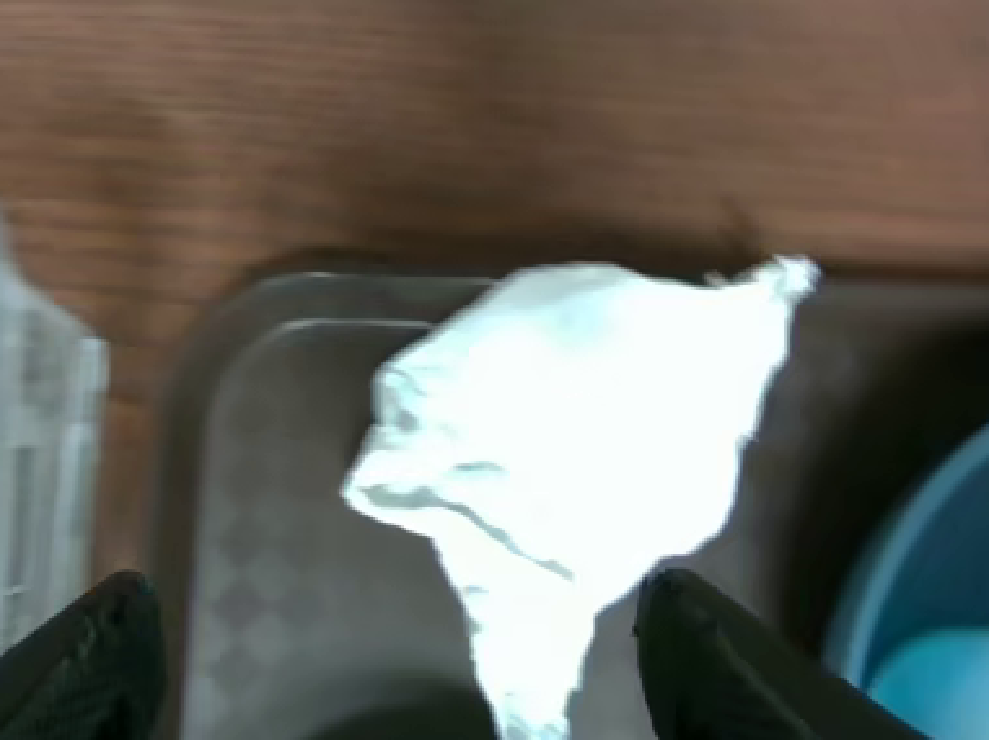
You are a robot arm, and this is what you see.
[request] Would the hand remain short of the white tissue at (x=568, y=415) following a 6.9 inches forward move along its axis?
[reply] nope
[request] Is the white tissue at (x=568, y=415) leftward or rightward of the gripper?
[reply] right
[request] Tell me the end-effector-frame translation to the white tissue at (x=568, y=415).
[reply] 1.8 inches to the right, then 1.9 inches down, then 4.5 inches forward
